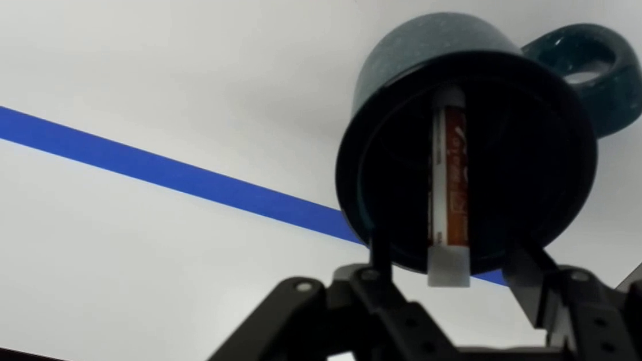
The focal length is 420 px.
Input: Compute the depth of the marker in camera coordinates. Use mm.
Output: 187 mm.
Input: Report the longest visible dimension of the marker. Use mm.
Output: 89 mm.
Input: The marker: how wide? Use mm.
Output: 16 mm.
